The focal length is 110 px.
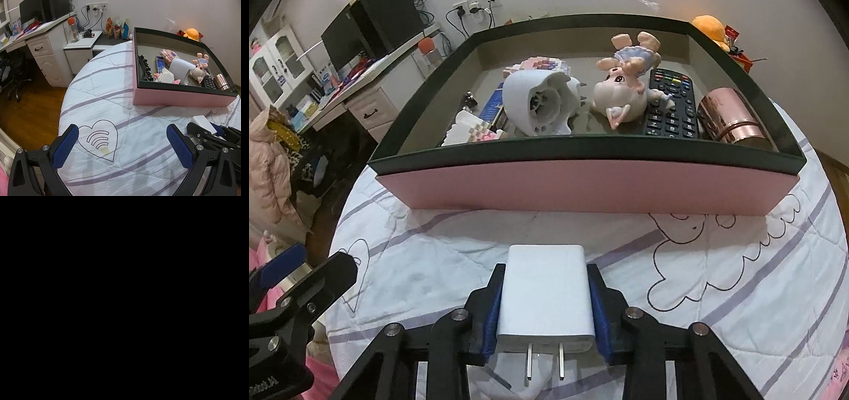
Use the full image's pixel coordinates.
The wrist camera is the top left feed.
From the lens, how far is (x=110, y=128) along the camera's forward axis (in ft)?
0.533

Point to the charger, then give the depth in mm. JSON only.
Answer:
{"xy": [202, 120], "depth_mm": 148}

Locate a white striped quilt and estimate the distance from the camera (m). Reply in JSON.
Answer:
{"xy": [107, 88], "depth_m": 0.208}

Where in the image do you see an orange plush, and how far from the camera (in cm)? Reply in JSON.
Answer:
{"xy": [192, 33], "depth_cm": 71.3}

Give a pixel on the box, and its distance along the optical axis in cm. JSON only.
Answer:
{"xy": [175, 98], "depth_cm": 16.7}

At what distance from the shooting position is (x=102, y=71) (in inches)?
9.22

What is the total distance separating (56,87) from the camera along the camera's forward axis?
1.141 m

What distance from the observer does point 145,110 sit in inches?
7.21

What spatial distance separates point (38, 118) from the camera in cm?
90.8

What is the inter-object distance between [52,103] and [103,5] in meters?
1.193

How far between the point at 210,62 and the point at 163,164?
359 millimetres

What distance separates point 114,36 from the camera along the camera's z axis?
0.993 m

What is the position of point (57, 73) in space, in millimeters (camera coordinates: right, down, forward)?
(-655, -246, 939)

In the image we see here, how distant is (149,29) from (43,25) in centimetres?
93.4

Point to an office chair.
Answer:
(15, 79)

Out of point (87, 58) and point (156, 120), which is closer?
point (156, 120)

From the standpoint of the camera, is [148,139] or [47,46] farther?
[47,46]

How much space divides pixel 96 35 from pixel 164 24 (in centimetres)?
71.7

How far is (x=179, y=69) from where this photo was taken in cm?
19.4

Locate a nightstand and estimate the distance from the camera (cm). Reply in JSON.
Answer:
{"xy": [83, 41], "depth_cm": 88.5}

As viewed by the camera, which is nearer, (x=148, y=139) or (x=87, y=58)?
(x=148, y=139)

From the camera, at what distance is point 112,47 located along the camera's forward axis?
0.991 feet

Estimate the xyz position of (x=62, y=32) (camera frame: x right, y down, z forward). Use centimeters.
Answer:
(-55.0, -61.6, 75.2)
